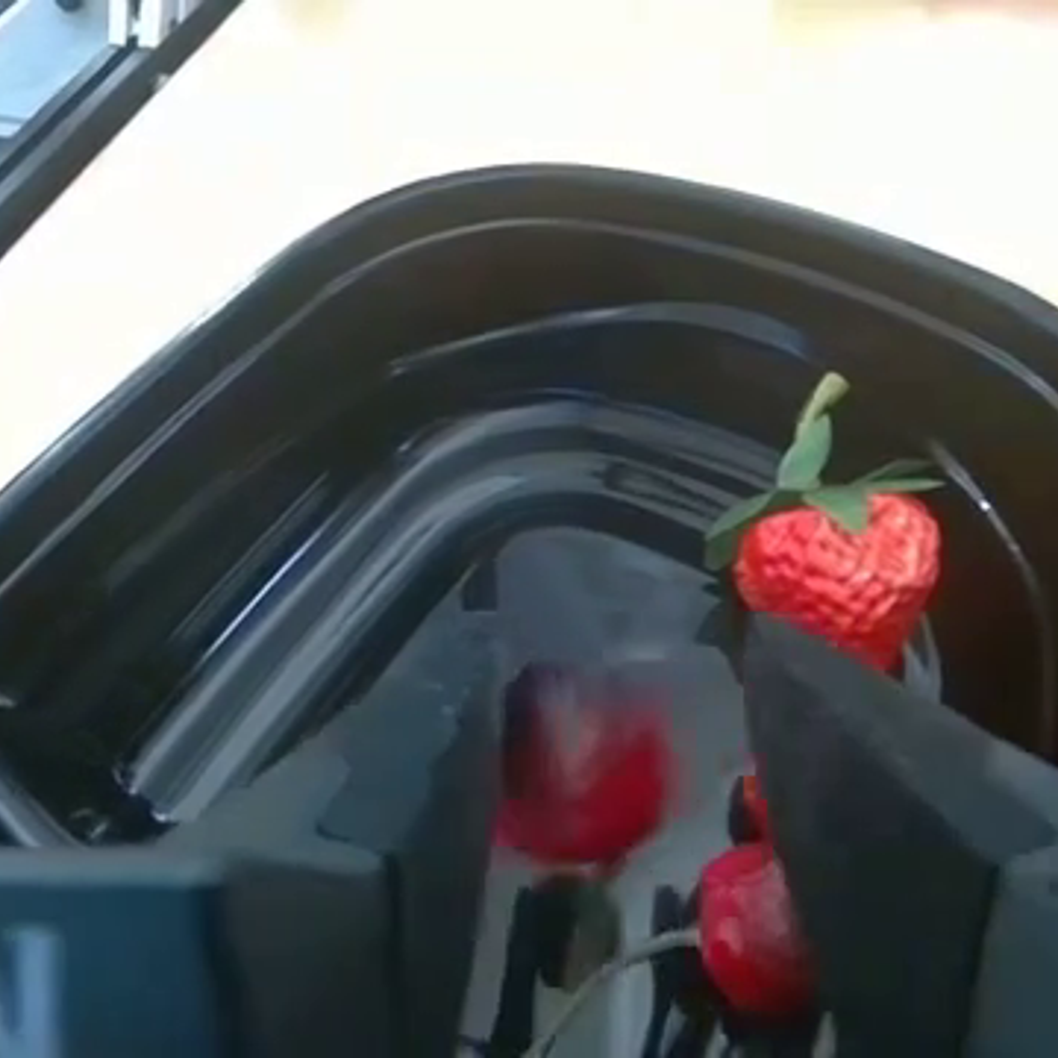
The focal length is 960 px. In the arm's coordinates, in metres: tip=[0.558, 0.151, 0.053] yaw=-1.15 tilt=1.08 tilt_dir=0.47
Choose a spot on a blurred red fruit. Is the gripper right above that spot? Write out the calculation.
Blurred red fruit: pixel (577, 768)
Where the gripper would land: (630, 869)
Error right in the image ~ -0.008 m
Error up in the image ~ 0.017 m
Image right, in the arm's axes = (cos(yaw), sin(yaw)) = (cos(-1.15), sin(-1.15)) = (0.408, -0.913)
Image up, in the arm's axes = (-sin(yaw), cos(yaw)) = (0.913, 0.408)
Move = error right * image right + error up * image up = -0.008 * (0.408, -0.913) + 0.017 * (0.913, 0.408) = (0.012, 0.014) m
Target = tip + move = (0.558, 0.151) + (0.012, 0.014) = (0.570, 0.165) m
Distance to move = sqrt(0.012**2 + 0.014**2) = 0.018 m
Lined up (within 0.02 m)? 0.018 < 0.02, so yes
